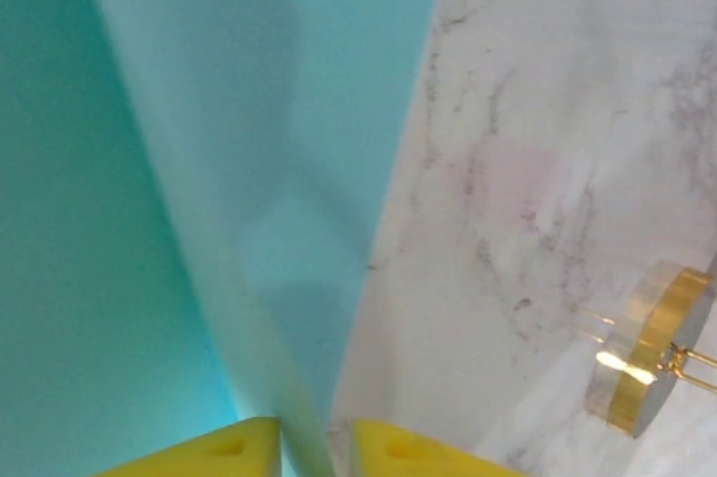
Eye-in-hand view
estimated depth of the paper located at [136, 185] = 0.098 m
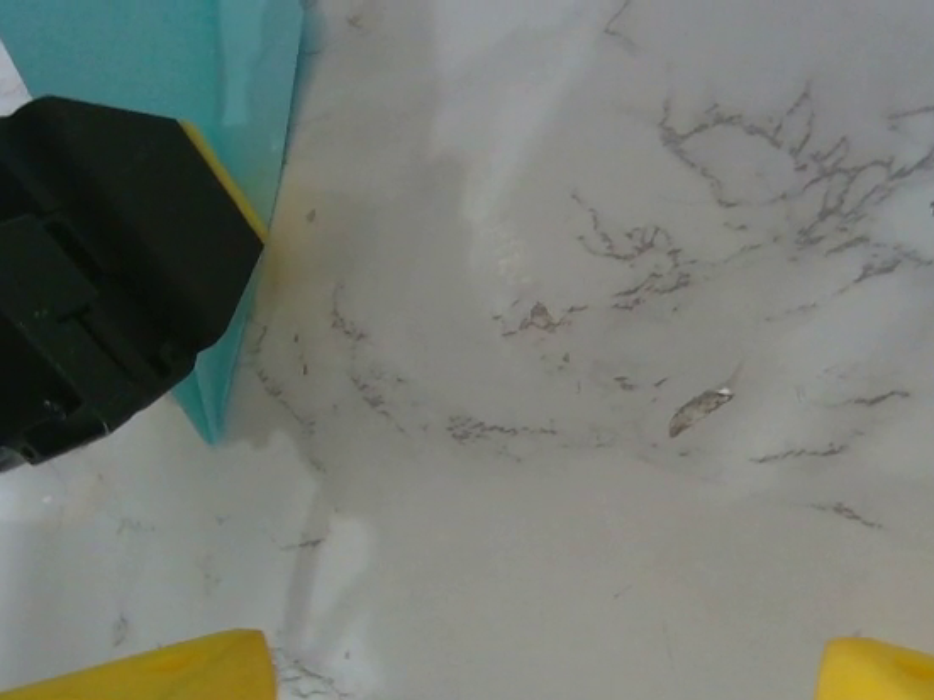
estimated depth of the plane located at [256, 102] = 0.203 m
